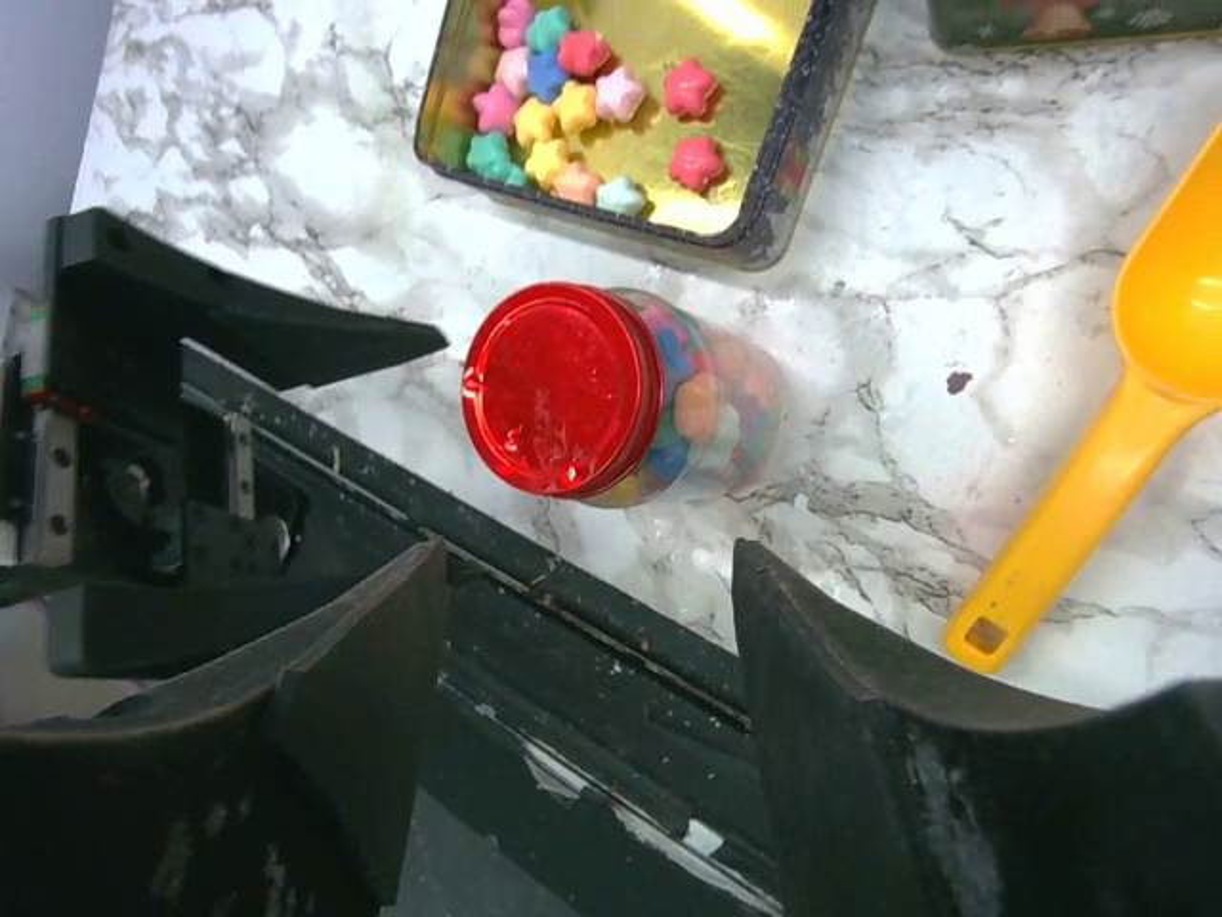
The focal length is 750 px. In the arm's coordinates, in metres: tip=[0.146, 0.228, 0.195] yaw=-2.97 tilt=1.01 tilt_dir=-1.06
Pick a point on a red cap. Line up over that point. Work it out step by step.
Red cap: at (562, 377)
Going straight down, the gripper lands at: (815, 530)
Error right in the picture ≈ -0.038 m
Error up in the picture ≈ 0.048 m
Picture right, in the arm's axes = (cos(yaw), sin(yaw)) = (cos(-2.97), sin(-2.97)) = (-0.985, -0.171)
Picture up, in the arm's axes = (-sin(yaw), cos(yaw)) = (0.171, -0.985)
Move = error right · picture right + error up · picture up = -0.038 · (-0.985, -0.171) + 0.048 · (0.171, -0.985) = (0.046, -0.041) m
New position = tip + move = (0.146, 0.228) + (0.046, -0.041) = (0.192, 0.187) m
Distance to move = √(0.046² + (-0.041)²) = 0.062 m
Lined up to begin with (within 0.02 m)? 0.062 ≥ 0.02, so no
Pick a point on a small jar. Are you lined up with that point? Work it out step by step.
Small jar: at (604, 400)
Going straight down, the gripper lands at: (815, 530)
Error right in the picture ≈ -0.026 m
Error up in the picture ≈ 0.040 m
Picture right, in the arm's axes = (cos(yaw), sin(yaw)) = (cos(-2.97), sin(-2.97)) = (-0.985, -0.171)
Picture up, in the arm's axes = (-sin(yaw), cos(yaw)) = (0.171, -0.985)
Move = error right · picture right + error up · picture up = -0.026 · (-0.985, -0.171) + 0.040 · (0.171, -0.985) = (0.032, -0.035) m
New position = tip + move = (0.146, 0.228) + (0.032, -0.035) = (0.178, 0.193) m
Distance to move = √(0.032² + (-0.035)²) = 0.047 m
Lined up (within 0.02 m)? 0.047 ≥ 0.02, so no
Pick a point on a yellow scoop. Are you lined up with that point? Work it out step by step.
Yellow scoop: at (1169, 291)
Going straight down, the gripper lands at: (815, 530)
Error right in the picture ≈ 0.117 m
Error up in the picture ≈ 0.072 m
Picture right, in the arm's axes = (cos(yaw), sin(yaw)) = (cos(-2.97), sin(-2.97)) = (-0.985, -0.171)
Picture up, in the arm's axes = (-sin(yaw), cos(yaw)) = (0.171, -0.985)
Move = error right · picture right + error up · picture up = 0.117 · (-0.985, -0.171) + 0.072 · (0.171, -0.985) = (-0.103, -0.091) m
New position = tip + move = (0.146, 0.228) + (-0.103, -0.091) = (0.043, 0.137) m
Distance to move = √((-0.103)² + (-0.091)²) = 0.137 m
Lined up (within 0.02 m)? 0.137 ≥ 0.02, so no
